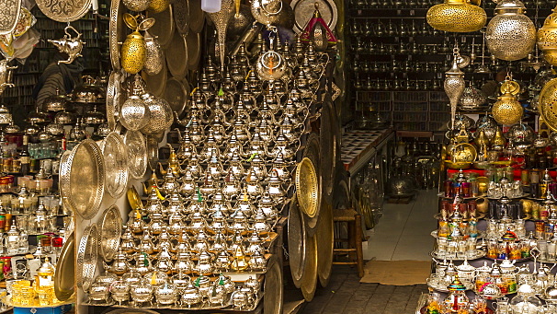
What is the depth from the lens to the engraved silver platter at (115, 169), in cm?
562.1
